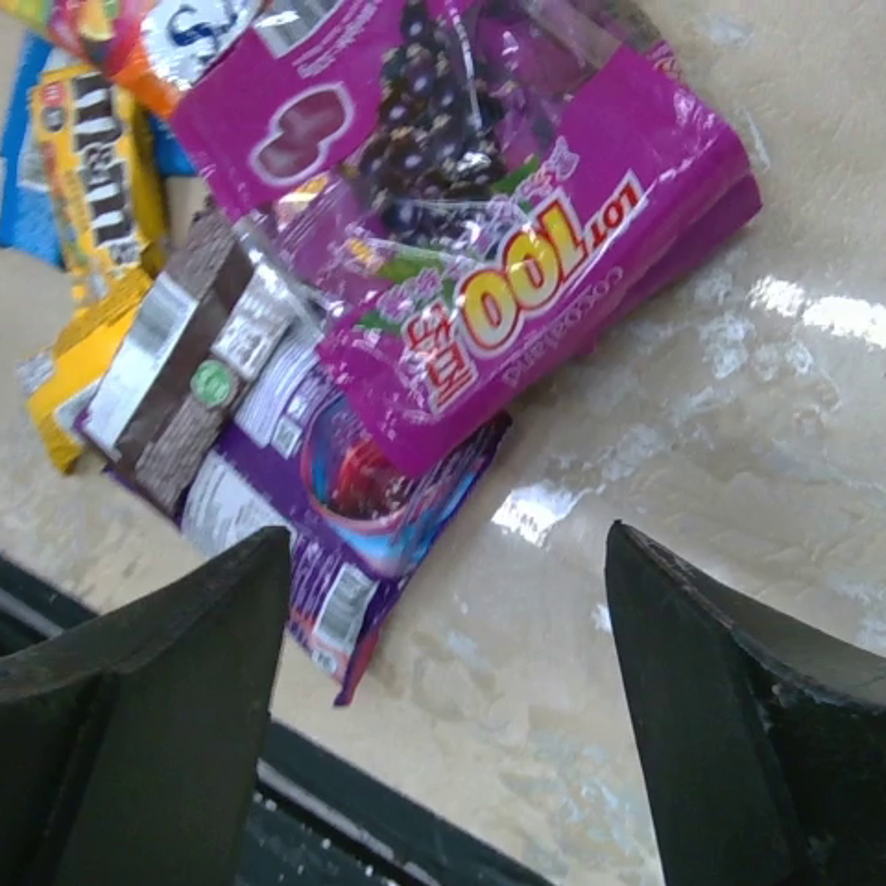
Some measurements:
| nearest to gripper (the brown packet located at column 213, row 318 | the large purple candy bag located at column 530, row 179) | The large purple candy bag. |
